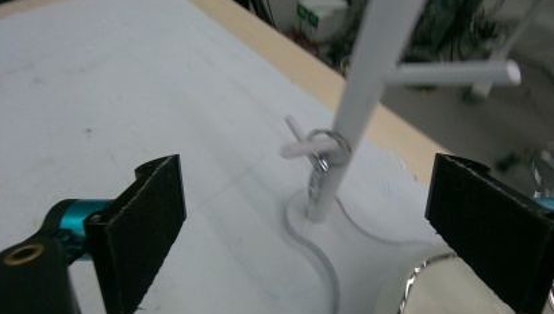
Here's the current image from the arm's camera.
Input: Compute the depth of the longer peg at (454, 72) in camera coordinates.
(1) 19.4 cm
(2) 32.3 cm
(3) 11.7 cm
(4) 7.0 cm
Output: (3) 11.7 cm
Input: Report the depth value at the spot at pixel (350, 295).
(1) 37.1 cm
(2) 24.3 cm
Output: (2) 24.3 cm
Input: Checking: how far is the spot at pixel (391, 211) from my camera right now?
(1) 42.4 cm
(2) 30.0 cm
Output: (2) 30.0 cm
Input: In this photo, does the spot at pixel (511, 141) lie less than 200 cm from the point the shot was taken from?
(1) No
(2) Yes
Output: (2) Yes
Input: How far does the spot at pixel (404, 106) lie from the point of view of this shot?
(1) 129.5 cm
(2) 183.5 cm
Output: (1) 129.5 cm
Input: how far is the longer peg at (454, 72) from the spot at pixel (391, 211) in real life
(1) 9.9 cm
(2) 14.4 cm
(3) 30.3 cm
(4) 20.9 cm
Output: (4) 20.9 cm
